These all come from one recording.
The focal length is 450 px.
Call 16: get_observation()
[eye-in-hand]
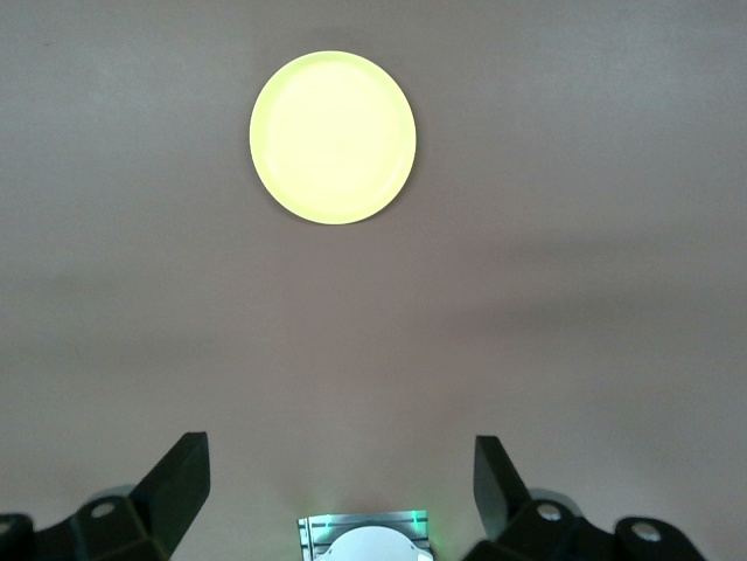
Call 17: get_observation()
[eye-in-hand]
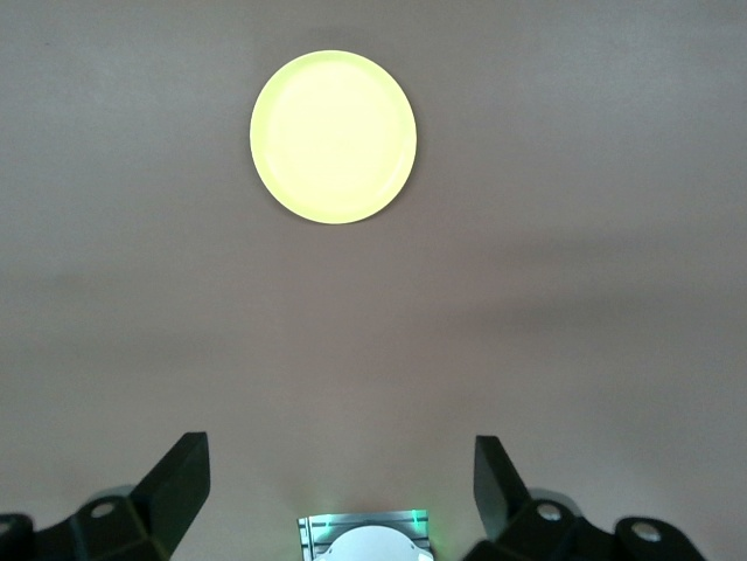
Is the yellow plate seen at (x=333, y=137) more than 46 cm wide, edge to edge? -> no
